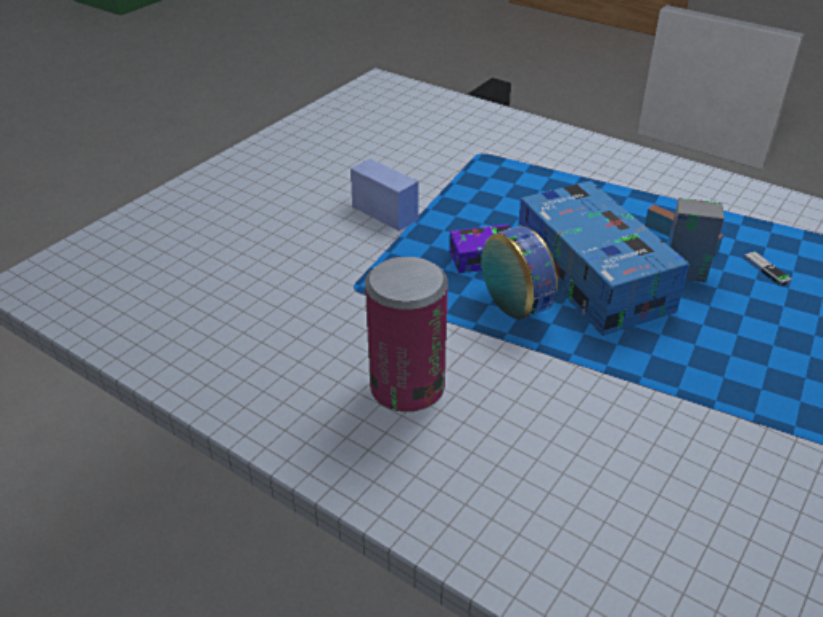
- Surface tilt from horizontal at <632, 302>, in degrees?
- 90 deg
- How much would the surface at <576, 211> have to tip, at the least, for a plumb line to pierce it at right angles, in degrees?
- 0 deg
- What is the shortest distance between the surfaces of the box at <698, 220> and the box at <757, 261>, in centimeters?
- 5 cm
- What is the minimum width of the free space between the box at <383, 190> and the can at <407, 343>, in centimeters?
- 21 cm
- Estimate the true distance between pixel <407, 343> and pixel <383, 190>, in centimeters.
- 30 cm
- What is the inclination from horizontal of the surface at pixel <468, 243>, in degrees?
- 1 deg
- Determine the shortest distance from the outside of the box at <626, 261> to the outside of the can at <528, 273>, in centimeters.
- 3 cm
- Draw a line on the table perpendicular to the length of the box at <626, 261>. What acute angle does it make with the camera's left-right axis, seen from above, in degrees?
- 23 deg
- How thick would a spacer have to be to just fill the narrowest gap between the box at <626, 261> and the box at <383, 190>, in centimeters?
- 12 cm
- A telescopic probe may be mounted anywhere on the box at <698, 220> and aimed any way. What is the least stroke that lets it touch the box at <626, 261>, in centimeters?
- 2 cm
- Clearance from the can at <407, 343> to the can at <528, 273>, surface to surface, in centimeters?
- 10 cm
